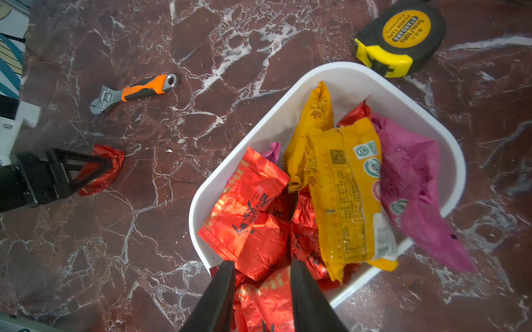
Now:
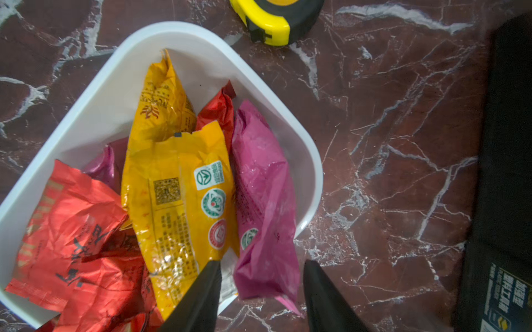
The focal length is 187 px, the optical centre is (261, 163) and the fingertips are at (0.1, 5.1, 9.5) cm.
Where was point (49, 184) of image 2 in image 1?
[241, 162]
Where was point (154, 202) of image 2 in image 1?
[331, 162]
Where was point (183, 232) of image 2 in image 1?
[353, 184]
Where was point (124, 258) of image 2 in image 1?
[281, 221]
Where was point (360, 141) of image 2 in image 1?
[492, 155]
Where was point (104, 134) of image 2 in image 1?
[268, 137]
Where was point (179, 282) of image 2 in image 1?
[348, 222]
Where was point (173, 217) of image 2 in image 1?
[344, 173]
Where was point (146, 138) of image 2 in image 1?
[317, 128]
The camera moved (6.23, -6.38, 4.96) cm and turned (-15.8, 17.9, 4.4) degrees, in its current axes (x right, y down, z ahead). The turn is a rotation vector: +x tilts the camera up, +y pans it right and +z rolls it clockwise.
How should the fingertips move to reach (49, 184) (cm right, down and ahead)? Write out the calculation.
In image 1: (241, 162)
Lens distortion: small
Without the rotation = (241, 162) rotated by (15.8, -17.9, -4.4) degrees = (173, 110)
Shift in x = 173 - 49 = 124 px
Pixels from centre = 173 - 261 = -88 px
Depth = (focal length * move right - pixels from centre * move ahead) / shift = (187 * 6.23 - (-88) * 4.96) / 124 = (1165.01 - (-436.48)) / 124 = 1601.49 / 124 = 12.9 cm
Right of the camera = (x - centre x) * depth / focal length = (49 - 261) * 12.9 / 187 = -14.6 cm
Down from the camera = (y - centre y) * depth / focal length = (184 - 163) * 12.9 / 187 = 1.4 cm
From the fingertips = (right, down, depth) - fingertips = (-14.6, 1.4, 12.9) - (0.1, 5.1, 9.5) = (-14.7, -3.7, 3.4) cm
Between the fingers? no
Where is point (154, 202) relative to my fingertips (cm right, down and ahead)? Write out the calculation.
In image 1: (331, 162)
Lens distortion: small
Without the rotation = (331, 162) rotated by (15.8, -17.9, -4.4) degrees = (269, 107)
Shift in x = 269 - 154 = 115 px
Pixels from centre = 269 - 261 = 8 px
Depth = (focal length * move right - pixels from centre * move ahead) / shift = (187 * 6.23 - 8 * 4.96) / 115 = (1165.01 - 39.68) / 115 = 1125.33 / 115 = 9.8 cm
Right of the camera ~ -5.6 cm
Down from the camera ~ 1.9 cm
From the fingertips = (right, down, depth) - fingertips = (-5.6, 1.9, 9.8) - (0.1, 5.1, 9.5) = (-5.7, -3.2, 0.3) cm
Between the fingers? no
